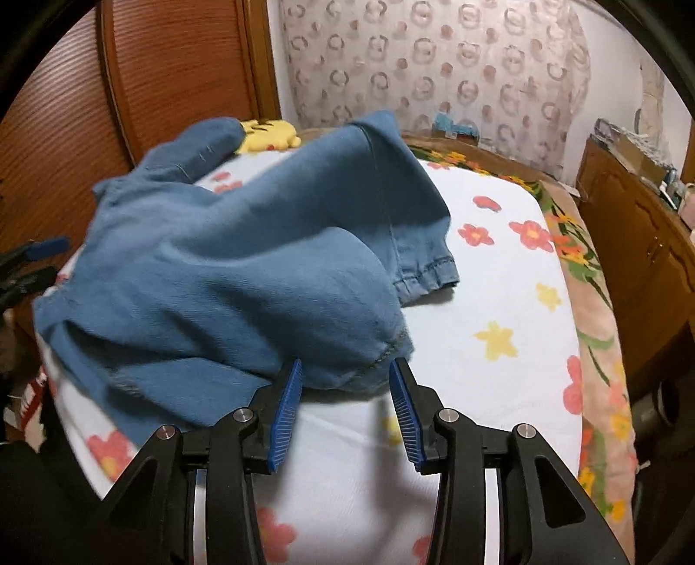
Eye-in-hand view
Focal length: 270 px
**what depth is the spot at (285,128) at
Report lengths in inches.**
40.8

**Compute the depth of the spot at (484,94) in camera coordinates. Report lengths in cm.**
125.6

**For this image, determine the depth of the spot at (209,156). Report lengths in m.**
0.352

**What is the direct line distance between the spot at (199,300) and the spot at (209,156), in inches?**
14.0

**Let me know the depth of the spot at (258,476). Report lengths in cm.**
13.2

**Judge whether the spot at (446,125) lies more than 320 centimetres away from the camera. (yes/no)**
no

